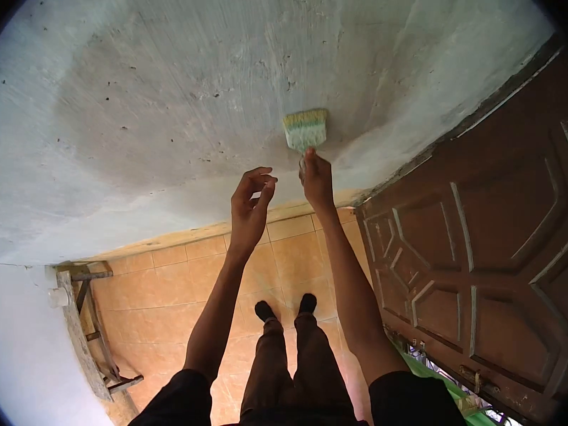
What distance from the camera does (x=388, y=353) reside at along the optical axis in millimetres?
270

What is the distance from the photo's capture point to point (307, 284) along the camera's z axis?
1.314 metres

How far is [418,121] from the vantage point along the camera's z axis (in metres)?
0.405

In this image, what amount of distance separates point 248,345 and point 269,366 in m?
0.682

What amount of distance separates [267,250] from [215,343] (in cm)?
108.4

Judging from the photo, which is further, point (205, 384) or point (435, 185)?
point (435, 185)

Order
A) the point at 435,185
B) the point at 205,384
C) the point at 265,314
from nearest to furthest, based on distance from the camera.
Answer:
the point at 205,384
the point at 435,185
the point at 265,314

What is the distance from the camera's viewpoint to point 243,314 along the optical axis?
131.7cm

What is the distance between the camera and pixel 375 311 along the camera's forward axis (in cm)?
33.4

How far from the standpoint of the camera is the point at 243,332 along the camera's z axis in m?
1.310

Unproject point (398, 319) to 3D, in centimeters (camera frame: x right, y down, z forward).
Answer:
(64.7, 58.9, 100.0)

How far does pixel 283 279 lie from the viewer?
1.354 m

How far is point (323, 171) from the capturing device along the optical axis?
41.6cm

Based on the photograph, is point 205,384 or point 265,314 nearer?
point 205,384

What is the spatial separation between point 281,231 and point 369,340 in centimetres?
109.6

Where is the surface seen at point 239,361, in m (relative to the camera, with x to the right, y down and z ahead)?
(-0.312, 1.046, 1.259)

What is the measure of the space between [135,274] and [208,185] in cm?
143.0

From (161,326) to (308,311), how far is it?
1.133 meters

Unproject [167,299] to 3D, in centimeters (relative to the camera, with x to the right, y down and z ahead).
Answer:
(-86.3, 63.9, 136.0)

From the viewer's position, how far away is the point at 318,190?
407 millimetres

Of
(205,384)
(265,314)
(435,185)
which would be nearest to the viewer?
(205,384)

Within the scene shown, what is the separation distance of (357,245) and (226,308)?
50.06 inches
